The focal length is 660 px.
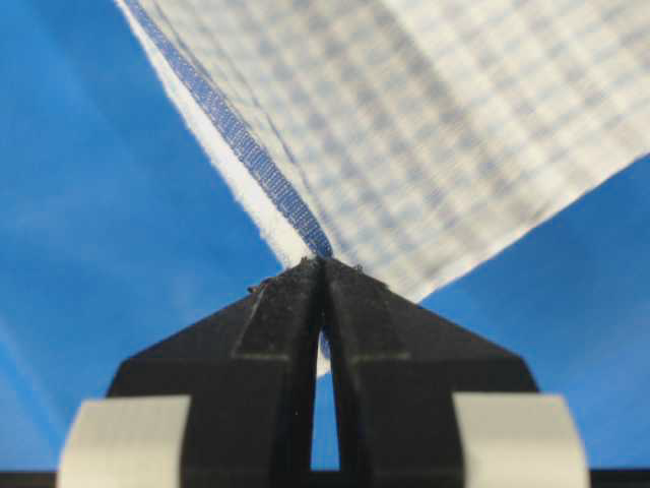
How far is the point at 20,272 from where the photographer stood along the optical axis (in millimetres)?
298

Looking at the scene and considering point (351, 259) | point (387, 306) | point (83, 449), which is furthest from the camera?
point (351, 259)

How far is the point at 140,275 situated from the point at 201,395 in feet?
0.738

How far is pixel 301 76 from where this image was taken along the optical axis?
29.8 cm

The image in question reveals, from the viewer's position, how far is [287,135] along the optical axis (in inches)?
11.61

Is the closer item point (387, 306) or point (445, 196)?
point (387, 306)

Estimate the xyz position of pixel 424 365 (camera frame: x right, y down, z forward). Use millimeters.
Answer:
(14, 15, 88)

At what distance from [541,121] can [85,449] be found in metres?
0.258

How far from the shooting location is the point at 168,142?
0.300 metres

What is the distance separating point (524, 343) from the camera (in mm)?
95

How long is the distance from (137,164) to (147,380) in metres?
0.232

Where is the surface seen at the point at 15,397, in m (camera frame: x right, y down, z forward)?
(-0.135, 0.063, 0.291)

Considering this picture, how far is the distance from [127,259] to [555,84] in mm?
205

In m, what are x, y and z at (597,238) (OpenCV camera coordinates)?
(0.119, -0.006, 0.283)

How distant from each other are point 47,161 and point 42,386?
0.335 feet

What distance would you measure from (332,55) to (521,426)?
247mm

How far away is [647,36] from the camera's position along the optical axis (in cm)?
28.8

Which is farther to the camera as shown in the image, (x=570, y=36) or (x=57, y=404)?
(x=570, y=36)

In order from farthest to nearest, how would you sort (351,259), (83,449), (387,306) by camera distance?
1. (351,259)
2. (387,306)
3. (83,449)

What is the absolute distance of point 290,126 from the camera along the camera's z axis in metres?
0.296

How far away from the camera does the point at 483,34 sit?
294mm

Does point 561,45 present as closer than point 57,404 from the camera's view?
No

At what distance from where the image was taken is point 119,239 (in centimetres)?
29.7
